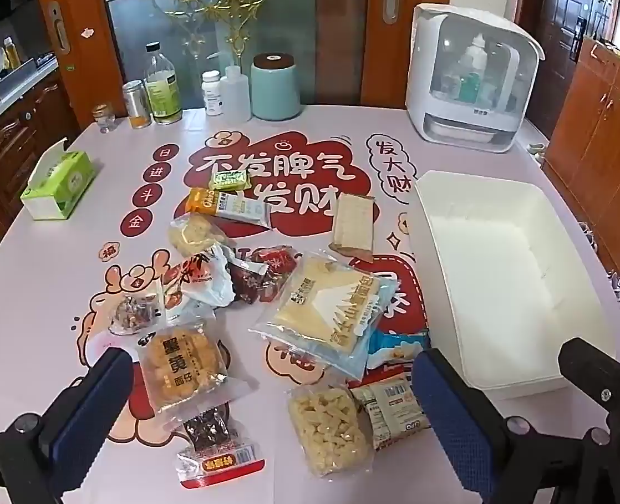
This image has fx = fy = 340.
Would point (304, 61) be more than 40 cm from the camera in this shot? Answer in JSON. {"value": true}
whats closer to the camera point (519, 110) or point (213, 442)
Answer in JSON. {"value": "point (213, 442)"}
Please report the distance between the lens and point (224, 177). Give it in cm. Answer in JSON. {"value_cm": 52.8}
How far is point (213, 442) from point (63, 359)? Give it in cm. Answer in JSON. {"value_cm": 22.3}
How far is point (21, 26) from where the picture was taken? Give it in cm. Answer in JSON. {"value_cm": 119.2}
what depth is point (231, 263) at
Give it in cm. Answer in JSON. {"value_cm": 40.2}
